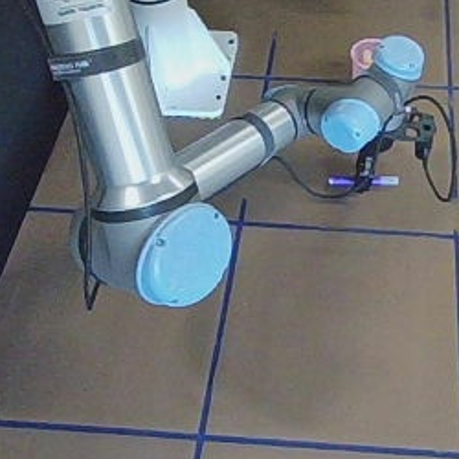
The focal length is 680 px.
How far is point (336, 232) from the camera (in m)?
1.24
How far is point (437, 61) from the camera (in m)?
1.51
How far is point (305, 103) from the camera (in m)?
1.03
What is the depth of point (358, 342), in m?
1.12
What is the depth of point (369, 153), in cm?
117.5
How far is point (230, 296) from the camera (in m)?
1.16
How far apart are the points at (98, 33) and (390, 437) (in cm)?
69.5
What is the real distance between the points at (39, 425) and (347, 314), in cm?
51.1
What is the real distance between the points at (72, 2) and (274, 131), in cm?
42.0
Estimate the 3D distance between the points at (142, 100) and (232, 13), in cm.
102.8
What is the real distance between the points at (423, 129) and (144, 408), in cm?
64.3
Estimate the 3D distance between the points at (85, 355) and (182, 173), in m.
0.51
